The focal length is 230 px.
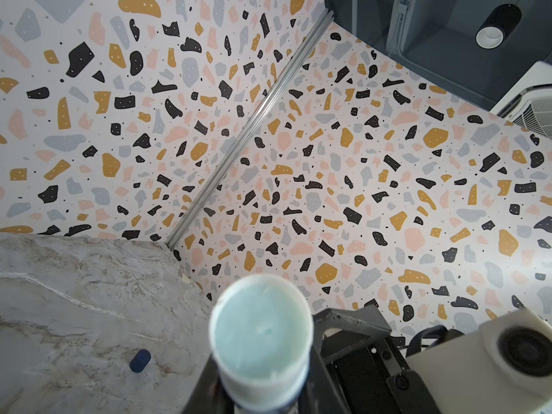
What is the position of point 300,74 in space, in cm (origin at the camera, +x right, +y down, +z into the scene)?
(8.3, -42.7, 83.0)

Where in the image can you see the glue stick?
(262, 333)

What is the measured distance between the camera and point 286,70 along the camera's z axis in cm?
81.3

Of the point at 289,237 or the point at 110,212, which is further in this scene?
the point at 289,237

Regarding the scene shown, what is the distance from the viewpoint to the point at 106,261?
21.41 inches

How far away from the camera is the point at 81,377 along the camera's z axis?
12.63 inches

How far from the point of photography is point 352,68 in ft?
2.599

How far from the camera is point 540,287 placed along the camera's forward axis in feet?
1.847

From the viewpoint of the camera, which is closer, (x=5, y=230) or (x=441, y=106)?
(x=5, y=230)

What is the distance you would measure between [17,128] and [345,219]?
2.473 ft

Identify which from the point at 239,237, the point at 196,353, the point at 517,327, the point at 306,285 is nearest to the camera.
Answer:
the point at 517,327

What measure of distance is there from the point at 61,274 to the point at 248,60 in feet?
2.186

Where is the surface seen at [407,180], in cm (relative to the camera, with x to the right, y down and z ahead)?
(38.6, -6.9, 69.9)

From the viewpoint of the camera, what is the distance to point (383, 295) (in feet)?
2.150

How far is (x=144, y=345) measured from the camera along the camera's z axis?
434mm

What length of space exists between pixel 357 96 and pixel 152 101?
60.7 cm

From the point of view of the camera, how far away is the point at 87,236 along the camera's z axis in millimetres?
591

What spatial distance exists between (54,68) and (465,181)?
944 mm
